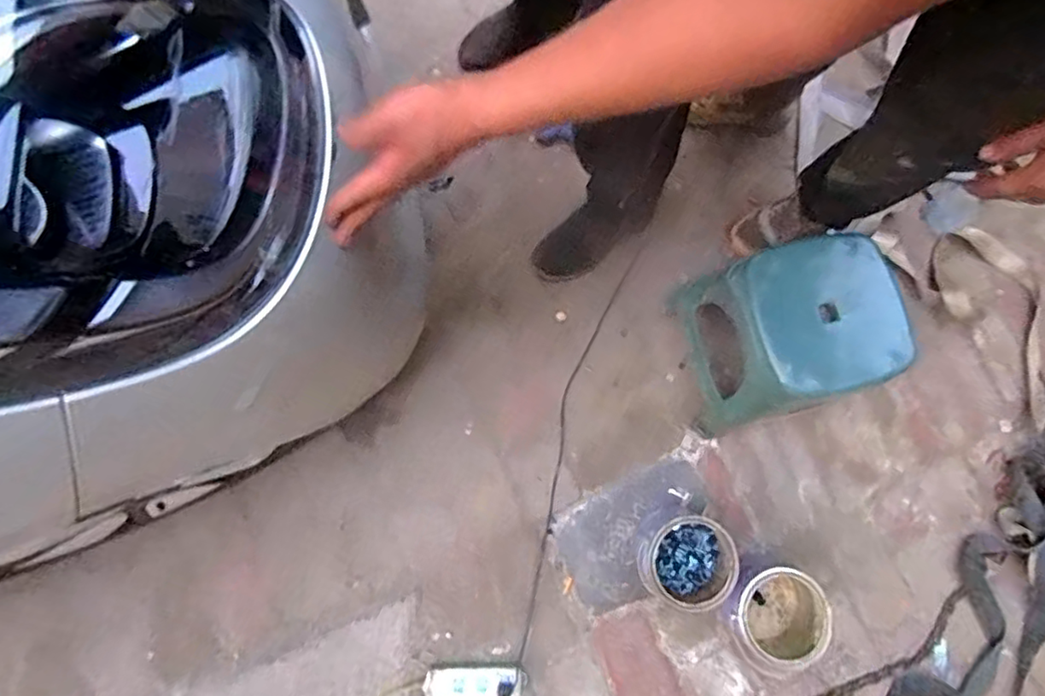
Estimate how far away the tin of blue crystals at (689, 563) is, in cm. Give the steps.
Opposite edges: (639, 563), (739, 563)
Physical size: about 18.6 cm
Apparent size = 739 - 639 = 100 px
Focal length: about 600 px
Distance from the camera = focal length * physical size / apparent size = 600 * 18.6 / 100 = 111.6 cm
